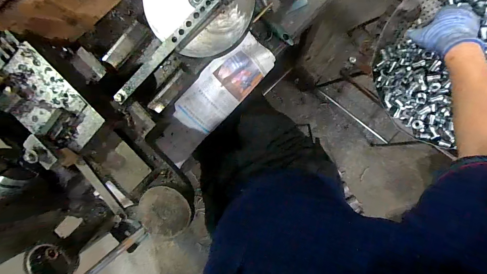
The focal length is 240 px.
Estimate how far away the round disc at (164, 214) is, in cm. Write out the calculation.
Opposite edges: (136, 212), (192, 212)
Real size ~ 10.4 cm
Size in pixels = 192 - 136 = 56 px
Distance = focal length * real size / size in pixels = 240 * 10.4 / 56 = 44.6 cm
